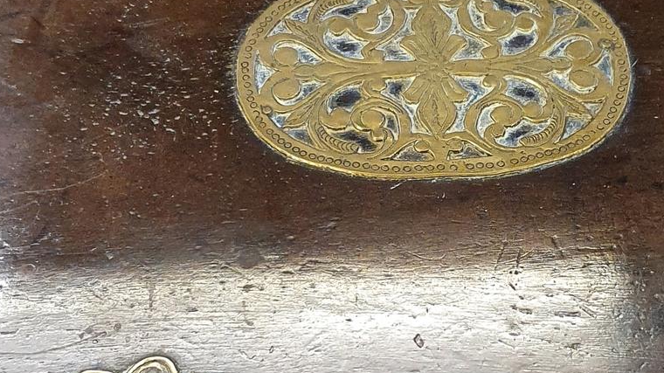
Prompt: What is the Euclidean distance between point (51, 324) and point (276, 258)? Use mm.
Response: Roughly 71 millimeters

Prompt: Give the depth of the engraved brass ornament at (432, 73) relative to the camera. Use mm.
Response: Roughly 550 millimeters

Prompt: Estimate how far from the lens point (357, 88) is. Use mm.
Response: Roughly 546 millimeters

